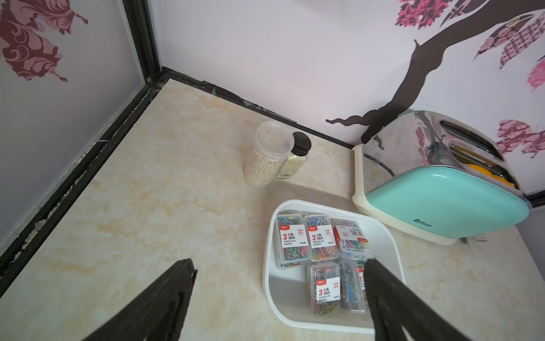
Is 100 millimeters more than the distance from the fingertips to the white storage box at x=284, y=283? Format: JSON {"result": false}
